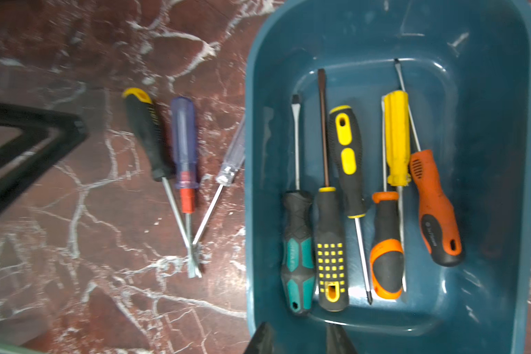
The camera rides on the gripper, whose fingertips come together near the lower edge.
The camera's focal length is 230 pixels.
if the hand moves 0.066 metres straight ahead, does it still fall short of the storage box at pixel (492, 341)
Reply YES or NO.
NO.
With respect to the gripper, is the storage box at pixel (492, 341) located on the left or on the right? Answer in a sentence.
Horizontally, the storage box at pixel (492, 341) is offset from the gripper to the right.
